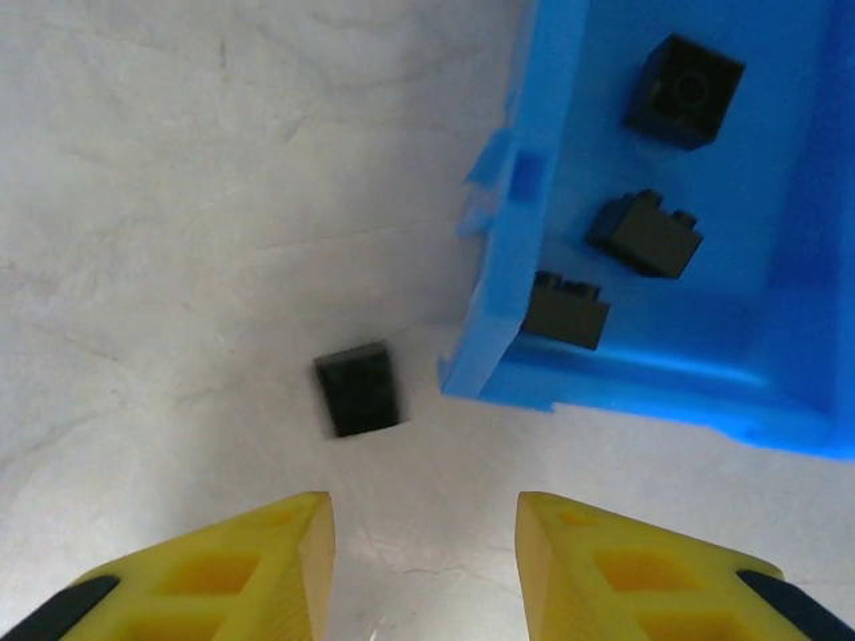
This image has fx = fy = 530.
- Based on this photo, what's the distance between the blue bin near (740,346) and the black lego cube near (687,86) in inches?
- Around 4.5 inches.
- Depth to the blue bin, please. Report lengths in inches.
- Around 9.2 inches.
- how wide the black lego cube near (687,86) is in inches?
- Around 1.4 inches.
